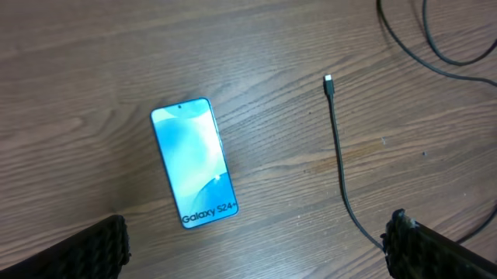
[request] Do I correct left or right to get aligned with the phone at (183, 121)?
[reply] left
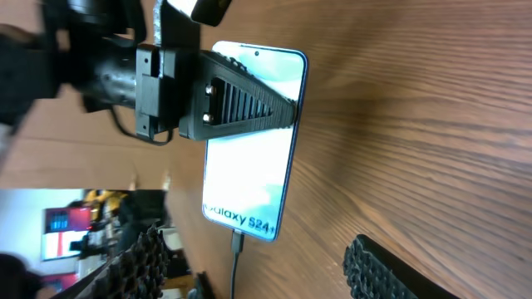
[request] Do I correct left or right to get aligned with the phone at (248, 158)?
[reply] left
